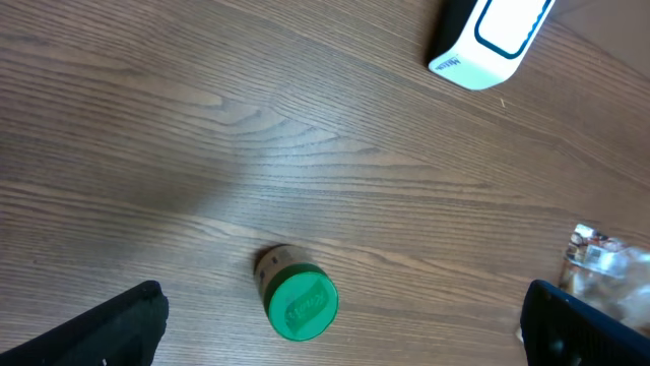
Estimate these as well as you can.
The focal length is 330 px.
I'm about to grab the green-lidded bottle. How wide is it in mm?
Approximately 60 mm
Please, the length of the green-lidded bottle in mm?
Approximately 94 mm
